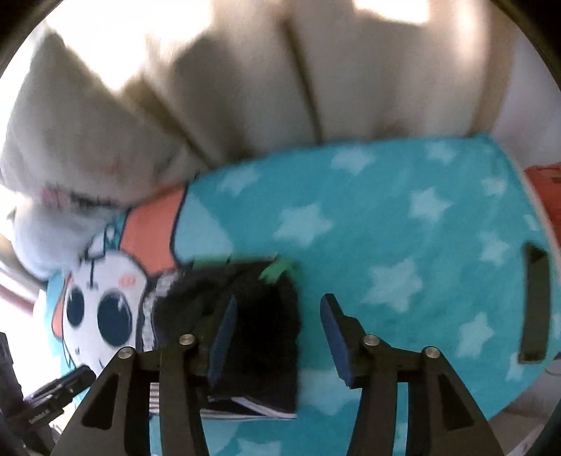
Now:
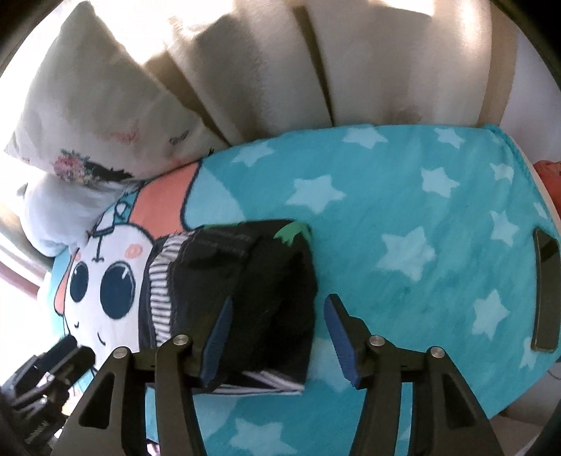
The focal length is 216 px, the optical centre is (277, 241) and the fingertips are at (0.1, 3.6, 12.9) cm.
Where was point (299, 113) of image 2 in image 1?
[285, 131]
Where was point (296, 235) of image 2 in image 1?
[282, 273]
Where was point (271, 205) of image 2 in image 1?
[260, 236]
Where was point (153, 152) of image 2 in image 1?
[138, 179]
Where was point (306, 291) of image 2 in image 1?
[293, 328]
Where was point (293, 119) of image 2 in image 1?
[279, 137]
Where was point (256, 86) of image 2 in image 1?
[239, 105]
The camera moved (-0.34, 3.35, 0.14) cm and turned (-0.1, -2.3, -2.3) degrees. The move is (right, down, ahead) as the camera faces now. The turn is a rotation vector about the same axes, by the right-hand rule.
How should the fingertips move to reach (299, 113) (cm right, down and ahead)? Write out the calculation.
Same point in image 1: (285, 131)
Lens distortion: too large to triangulate
Estimated depth ≈ 27.2 cm
Right of the camera ≈ 3.2 cm
Down from the camera ≈ -18.5 cm
From the fingertips = (right, down, depth) - fingertips = (3.2, -18.5, 27.2) - (0.1, 3.6, 12.9) = (3.1, -22.1, 14.3) cm
Is that point where the fingertips would close? no
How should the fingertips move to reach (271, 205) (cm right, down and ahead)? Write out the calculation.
Same point in image 1: (260, 236)
Lens distortion: small
Corrected for the turn = (260, 236) rotated by (0.1, 2.3, 2.3) degrees = (269, 235)
Parallax in y = 235 - 205 = 30 px
Pixels from centre = 235 - 241 = -6 px
Depth = (focal length * move down - pixels from centre * move ahead) / parallax = (216 * 3.35 - (-6) * 0.14) / 30 = (723.6 - (-0.84)) / 30 = 724.44 / 30 = 24.1 cm
Right of the camera = (x - centre x) * depth / focal length = (271 - 277) * 24.1 / 216 = -0.7 cm
Down from the camera = (y - centre y) * depth / focal length = (205 - 241) * 24.1 / 216 = -4.0 cm
From the fingertips = (right, down, depth) - fingertips = (-0.7, -4.0, 24.1) - (0.1, 3.6, 12.9) = (-0.8, -7.6, 11.2) cm
Is that point where the fingertips would close? no
